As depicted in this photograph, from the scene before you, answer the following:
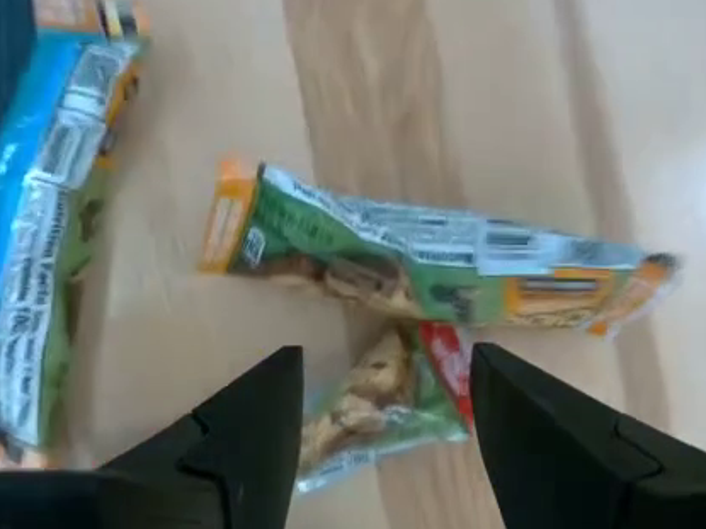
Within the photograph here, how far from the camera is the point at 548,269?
0.514 ft

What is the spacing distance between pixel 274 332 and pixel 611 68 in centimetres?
14.5

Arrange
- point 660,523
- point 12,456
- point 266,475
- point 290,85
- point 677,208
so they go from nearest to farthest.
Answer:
point 660,523 < point 266,475 < point 12,456 < point 290,85 < point 677,208

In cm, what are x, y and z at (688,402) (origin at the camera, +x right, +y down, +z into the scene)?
(11.9, 4.9, 19.7)

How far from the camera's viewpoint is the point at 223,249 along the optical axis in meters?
0.157

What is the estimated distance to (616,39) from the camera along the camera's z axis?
19.1cm

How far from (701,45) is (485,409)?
175mm

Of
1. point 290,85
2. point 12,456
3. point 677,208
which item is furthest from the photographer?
point 677,208

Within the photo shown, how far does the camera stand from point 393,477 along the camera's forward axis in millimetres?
177

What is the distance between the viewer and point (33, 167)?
13.7 centimetres

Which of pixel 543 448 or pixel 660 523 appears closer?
pixel 660 523

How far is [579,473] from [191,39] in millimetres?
156

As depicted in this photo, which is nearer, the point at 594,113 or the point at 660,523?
the point at 660,523

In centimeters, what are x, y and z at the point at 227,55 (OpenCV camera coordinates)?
(-3.8, -6.4, 16.8)

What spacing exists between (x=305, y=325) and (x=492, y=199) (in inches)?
2.91

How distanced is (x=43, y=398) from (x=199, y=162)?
79mm

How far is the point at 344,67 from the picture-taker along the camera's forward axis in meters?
0.174

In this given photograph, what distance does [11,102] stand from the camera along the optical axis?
0.155 m

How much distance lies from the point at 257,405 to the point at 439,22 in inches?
5.83

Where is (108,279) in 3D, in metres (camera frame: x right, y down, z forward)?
(-0.073, 0.005, 0.161)

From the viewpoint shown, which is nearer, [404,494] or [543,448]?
[543,448]

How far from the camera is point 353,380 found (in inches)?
6.19

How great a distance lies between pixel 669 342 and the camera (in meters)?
0.195
